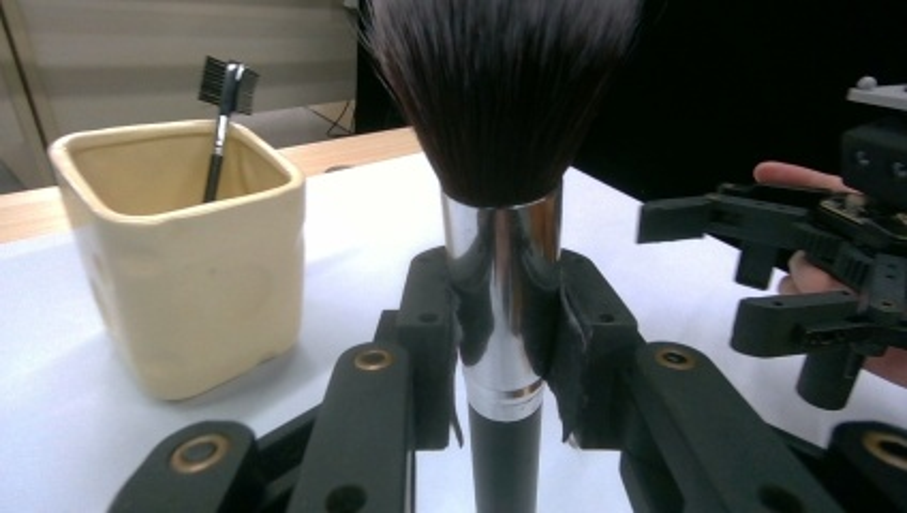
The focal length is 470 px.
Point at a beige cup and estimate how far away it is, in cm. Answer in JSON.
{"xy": [193, 261], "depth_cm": 18.1}
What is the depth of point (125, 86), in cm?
124.4
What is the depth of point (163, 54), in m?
1.275
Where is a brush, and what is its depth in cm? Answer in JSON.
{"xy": [495, 67], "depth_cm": 6.1}
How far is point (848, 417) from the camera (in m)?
0.311
